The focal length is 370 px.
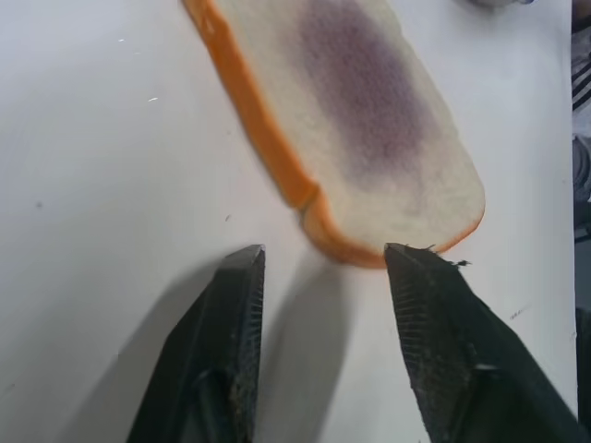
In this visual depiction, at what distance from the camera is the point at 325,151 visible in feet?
0.370

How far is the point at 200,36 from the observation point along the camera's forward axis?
0.382 ft

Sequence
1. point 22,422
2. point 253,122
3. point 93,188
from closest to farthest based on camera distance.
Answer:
1. point 22,422
2. point 93,188
3. point 253,122

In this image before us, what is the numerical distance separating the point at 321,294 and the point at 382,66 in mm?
96

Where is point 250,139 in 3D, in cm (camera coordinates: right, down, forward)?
(-1.4, -2.6, 11.3)

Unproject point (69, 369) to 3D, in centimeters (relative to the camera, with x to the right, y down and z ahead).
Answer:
(-4.5, 3.0, 7.3)

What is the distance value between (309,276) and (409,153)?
0.206 ft

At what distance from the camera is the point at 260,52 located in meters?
0.114

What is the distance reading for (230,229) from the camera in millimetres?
100

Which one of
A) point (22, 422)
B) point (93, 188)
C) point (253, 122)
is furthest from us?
point (253, 122)

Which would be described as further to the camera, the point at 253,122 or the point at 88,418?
the point at 253,122

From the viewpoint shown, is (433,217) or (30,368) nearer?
(30,368)

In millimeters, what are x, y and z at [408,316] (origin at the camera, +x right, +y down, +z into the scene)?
(29, 24, 93)

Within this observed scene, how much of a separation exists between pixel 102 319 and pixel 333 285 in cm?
6.3

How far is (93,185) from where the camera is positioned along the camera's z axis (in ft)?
0.287

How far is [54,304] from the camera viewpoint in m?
0.076

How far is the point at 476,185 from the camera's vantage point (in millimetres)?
154

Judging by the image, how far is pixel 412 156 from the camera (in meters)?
0.136

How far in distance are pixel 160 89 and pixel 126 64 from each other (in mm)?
11

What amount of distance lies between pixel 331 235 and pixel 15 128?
83 mm

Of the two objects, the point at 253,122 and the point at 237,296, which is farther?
the point at 253,122

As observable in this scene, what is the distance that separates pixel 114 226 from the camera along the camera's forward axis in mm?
86

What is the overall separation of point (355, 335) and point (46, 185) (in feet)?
0.293
